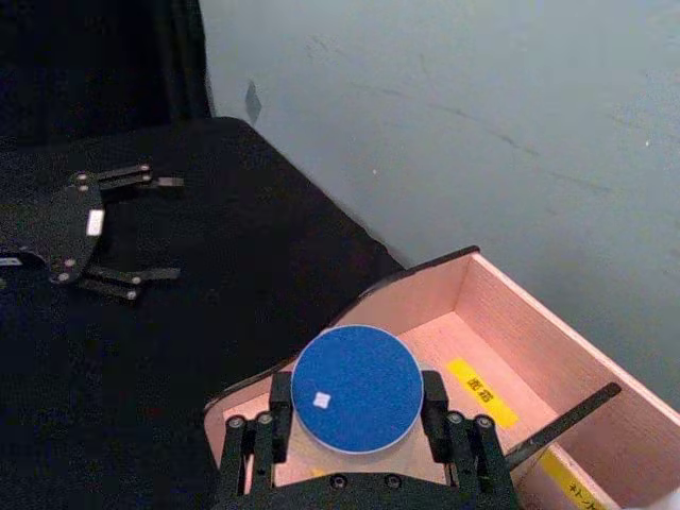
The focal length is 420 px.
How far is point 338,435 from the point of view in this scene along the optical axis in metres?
0.141

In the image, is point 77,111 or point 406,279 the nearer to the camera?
point 406,279

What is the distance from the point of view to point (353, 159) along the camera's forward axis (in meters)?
0.504

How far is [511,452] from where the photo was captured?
17.8cm

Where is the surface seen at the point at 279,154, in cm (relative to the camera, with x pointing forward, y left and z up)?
(66.3, 9.1, 16.0)

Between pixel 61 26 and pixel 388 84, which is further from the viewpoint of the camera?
pixel 61 26

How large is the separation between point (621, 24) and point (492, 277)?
0.156m

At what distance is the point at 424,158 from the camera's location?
0.398m

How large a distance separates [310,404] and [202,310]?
28.5 cm

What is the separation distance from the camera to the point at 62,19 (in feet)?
2.269

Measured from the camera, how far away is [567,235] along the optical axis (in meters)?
0.296

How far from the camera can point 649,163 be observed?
0.238m

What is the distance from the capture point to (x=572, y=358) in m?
0.223

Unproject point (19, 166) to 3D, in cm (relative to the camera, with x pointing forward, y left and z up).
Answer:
(59.7, 45.8, 12.8)

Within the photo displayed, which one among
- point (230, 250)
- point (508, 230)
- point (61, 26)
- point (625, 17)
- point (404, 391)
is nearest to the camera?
point (404, 391)

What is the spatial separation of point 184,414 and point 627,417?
289 mm

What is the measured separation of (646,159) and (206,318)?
36.0cm
